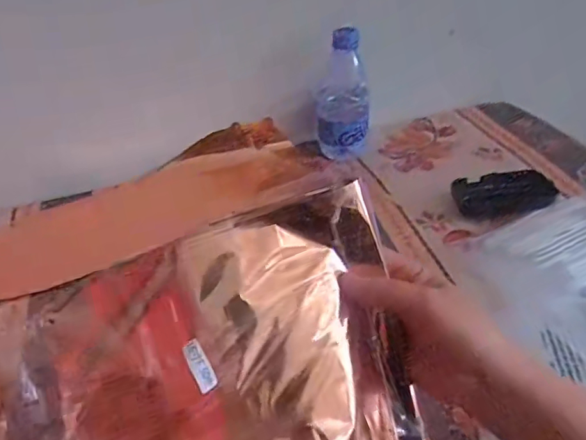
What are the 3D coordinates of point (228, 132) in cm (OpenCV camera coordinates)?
(-8.1, -11.1, 63.1)

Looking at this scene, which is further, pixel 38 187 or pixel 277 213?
pixel 38 187

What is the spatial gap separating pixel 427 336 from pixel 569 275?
0.167 metres

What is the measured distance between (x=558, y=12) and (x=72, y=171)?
2.224ft

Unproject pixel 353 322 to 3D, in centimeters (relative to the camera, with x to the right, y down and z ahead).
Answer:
(3.8, 6.5, 31.5)

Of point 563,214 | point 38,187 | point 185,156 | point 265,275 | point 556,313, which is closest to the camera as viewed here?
point 265,275

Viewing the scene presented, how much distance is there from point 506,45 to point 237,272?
1.827 feet

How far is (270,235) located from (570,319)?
281 mm

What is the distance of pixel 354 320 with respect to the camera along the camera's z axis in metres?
0.316

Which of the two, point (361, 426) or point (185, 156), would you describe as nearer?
point (361, 426)

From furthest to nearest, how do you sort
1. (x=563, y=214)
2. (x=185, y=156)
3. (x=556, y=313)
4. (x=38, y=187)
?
(x=38, y=187) → (x=185, y=156) → (x=563, y=214) → (x=556, y=313)

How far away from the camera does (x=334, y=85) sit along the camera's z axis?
2.029 ft

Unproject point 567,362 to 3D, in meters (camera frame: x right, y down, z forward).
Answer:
(0.214, 0.112, 0.389)

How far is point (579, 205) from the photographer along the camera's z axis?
52.7cm

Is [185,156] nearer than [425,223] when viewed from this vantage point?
No

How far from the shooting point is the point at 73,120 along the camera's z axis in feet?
2.464

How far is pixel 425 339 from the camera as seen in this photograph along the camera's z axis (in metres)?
0.379

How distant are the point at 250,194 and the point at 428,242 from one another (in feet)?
0.793

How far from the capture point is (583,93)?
0.587 metres

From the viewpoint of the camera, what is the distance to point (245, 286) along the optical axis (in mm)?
305

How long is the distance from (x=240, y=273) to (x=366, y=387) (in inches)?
4.33

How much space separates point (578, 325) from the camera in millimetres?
414

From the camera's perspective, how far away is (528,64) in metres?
0.650
